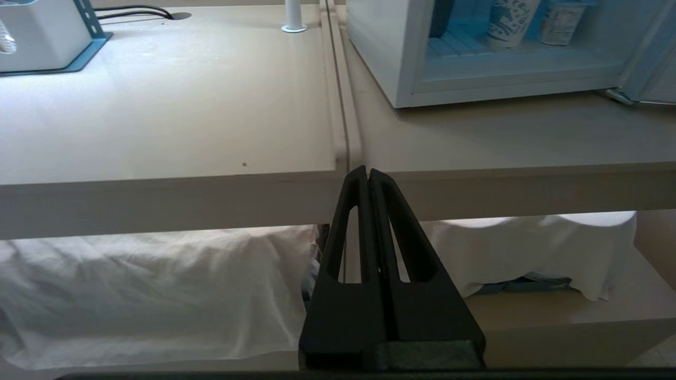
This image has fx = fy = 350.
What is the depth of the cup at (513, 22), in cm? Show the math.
True span ≈ 5.7 cm
Edge pixels: (489, 20), (529, 24)
Span in pixels = sqrt((529 - 489)^2 + (24 - 20)^2) = 40 px
Depth = focal length * true span / span in pixels = 350 * 5.7 / 40 = 49.9 cm
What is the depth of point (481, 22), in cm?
58.5
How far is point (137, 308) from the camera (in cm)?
72.4
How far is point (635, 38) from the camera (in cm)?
47.4
